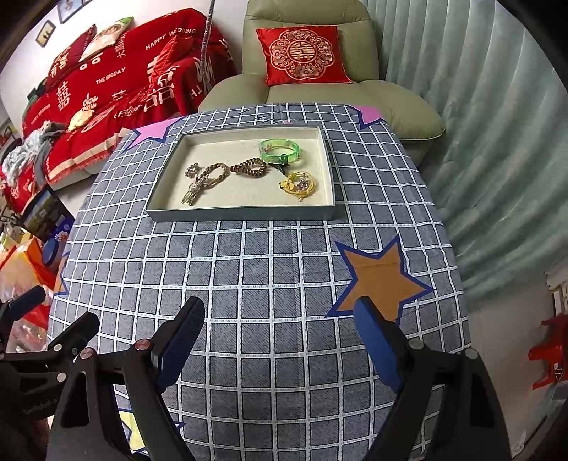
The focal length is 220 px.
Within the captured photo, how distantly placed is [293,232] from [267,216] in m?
0.04

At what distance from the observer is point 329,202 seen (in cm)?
31.6

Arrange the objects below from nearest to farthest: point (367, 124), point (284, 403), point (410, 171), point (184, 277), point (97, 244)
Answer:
point (284, 403), point (184, 277), point (97, 244), point (410, 171), point (367, 124)

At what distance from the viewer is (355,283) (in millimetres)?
266

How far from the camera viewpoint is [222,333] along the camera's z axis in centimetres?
24.3

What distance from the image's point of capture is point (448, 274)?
25.9cm

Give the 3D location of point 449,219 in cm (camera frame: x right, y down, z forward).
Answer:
(71.5, -9.5, 70.2)

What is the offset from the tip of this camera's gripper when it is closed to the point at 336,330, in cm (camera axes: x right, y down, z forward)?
(6.8, 6.8, 11.0)

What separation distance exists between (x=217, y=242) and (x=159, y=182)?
163mm

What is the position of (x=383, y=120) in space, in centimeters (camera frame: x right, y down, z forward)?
(27.3, -31.7, 45.4)

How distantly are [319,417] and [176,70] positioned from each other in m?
1.13

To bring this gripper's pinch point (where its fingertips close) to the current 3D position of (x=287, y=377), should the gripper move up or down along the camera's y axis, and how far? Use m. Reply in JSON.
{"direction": "down", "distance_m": 0.118}

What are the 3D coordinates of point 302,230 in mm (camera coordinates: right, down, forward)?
(34, -17, 306)

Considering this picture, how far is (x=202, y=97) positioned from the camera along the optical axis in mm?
761

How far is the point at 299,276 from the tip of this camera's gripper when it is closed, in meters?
0.15

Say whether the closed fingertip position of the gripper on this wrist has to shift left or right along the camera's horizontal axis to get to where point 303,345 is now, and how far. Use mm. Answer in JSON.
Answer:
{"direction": "right", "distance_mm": 28}

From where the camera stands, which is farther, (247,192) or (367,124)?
(367,124)

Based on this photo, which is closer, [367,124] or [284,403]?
[284,403]

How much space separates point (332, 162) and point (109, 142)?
118.3 cm

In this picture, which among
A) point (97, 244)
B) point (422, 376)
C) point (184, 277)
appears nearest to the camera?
point (422, 376)

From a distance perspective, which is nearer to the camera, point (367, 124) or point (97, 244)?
point (97, 244)

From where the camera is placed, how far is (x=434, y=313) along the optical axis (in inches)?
9.29

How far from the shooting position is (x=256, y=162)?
0.36m

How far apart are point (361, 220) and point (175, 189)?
32.0cm

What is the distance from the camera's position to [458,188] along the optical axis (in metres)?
0.61

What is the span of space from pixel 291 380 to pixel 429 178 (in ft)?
3.21

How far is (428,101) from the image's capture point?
692mm
